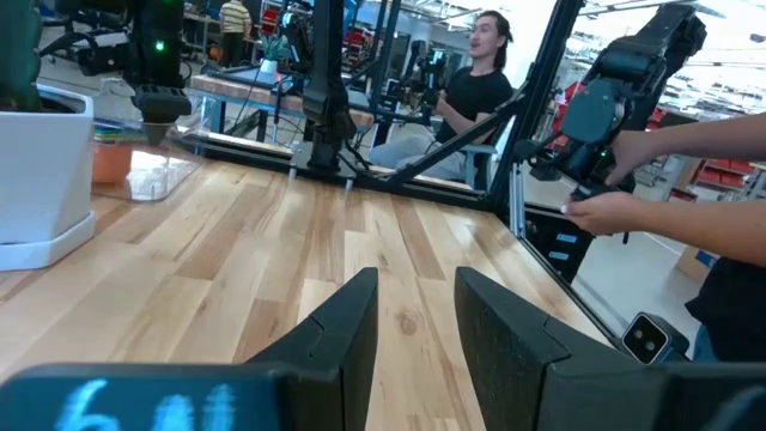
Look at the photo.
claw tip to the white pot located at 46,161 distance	359 mm
